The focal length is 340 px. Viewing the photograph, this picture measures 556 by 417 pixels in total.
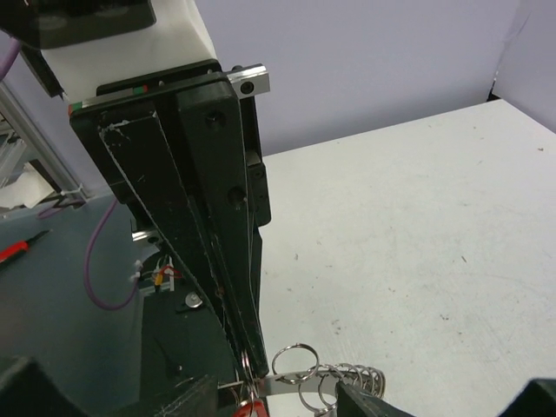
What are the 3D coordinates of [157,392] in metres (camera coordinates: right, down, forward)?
(-0.155, 0.242, 0.443)

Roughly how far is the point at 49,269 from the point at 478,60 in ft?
3.271

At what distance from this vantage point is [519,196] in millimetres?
582

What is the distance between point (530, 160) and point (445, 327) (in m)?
0.399

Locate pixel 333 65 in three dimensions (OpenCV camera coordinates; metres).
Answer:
(0.116, -0.290, 0.697)

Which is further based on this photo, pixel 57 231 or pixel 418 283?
pixel 57 231

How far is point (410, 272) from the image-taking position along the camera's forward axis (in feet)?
1.701

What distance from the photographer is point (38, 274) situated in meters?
0.637

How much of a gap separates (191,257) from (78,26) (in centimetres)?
8.2

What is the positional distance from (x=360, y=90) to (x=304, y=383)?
2.329 ft

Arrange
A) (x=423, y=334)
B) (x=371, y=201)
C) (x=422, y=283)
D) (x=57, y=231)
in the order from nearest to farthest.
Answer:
(x=423, y=334), (x=422, y=283), (x=371, y=201), (x=57, y=231)

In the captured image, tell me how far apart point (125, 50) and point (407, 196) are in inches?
23.37

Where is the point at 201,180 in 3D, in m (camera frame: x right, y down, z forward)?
(-0.027, -0.010, 0.122)

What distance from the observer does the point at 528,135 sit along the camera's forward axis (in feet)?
2.248

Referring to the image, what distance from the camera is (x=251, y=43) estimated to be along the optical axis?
2.078 feet

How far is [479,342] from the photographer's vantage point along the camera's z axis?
1.417 feet

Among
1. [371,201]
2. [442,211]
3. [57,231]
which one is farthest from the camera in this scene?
[57,231]

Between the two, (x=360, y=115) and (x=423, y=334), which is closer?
(x=423, y=334)

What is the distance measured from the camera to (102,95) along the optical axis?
114 mm

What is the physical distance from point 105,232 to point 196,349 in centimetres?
34.6

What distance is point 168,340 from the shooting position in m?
0.495

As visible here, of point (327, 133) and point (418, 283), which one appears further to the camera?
point (327, 133)

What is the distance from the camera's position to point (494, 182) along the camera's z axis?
61.6cm
